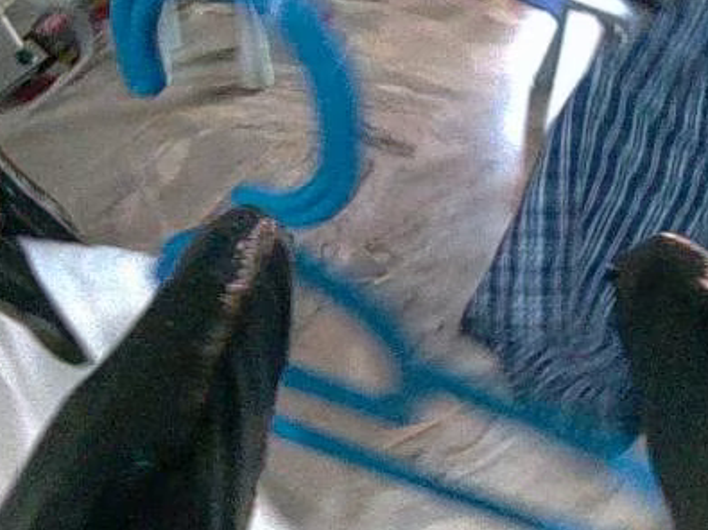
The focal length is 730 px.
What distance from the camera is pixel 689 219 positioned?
50.1 cm

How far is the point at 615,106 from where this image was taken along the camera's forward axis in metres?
0.457

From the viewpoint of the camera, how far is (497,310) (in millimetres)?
517

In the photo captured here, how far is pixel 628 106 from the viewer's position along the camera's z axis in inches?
18.00

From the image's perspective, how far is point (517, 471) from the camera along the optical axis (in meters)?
0.974

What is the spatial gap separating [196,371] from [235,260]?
2.1 centimetres

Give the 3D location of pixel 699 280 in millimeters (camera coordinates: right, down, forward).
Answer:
(40, 2, 80)

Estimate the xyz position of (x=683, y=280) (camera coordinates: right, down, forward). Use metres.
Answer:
(0.039, 0.002, 0.083)

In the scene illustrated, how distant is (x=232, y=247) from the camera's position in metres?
0.087

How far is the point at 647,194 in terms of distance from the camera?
48.8 cm

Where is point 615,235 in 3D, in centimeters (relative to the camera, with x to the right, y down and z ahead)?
(18.4, -2.1, 49.6)

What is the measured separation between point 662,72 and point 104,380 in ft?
1.516

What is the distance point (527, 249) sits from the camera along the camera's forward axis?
0.496 metres

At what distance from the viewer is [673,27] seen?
17.20 inches

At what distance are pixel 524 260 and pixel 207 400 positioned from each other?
1.486 ft
